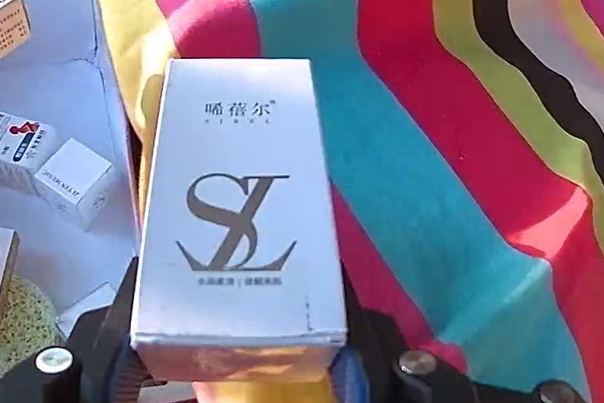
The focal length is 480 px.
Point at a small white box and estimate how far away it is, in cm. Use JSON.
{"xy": [76, 177], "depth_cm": 30.6}
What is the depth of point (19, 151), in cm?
31.2
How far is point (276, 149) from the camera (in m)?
0.11
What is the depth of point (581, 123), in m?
0.26
